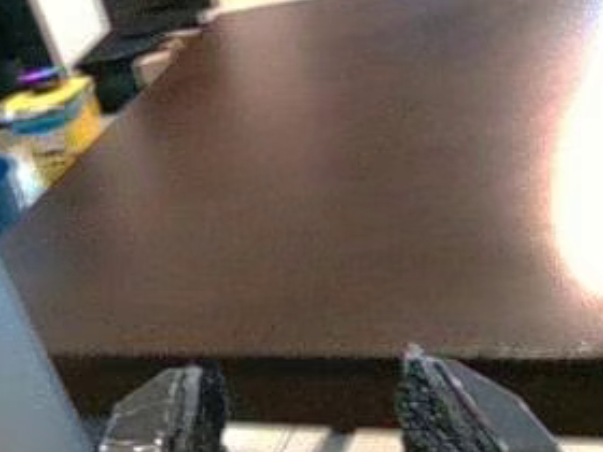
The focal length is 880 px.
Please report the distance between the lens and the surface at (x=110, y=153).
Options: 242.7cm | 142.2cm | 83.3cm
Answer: 83.3cm
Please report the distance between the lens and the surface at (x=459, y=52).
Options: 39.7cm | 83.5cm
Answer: 83.5cm
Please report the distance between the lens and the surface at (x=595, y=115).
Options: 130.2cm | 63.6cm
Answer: 63.6cm
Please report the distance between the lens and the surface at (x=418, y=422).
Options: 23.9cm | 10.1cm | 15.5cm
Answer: 10.1cm
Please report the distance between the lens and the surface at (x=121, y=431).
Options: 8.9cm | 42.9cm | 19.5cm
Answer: 8.9cm
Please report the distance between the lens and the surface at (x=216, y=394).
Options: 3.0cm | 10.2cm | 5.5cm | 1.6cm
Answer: 10.2cm
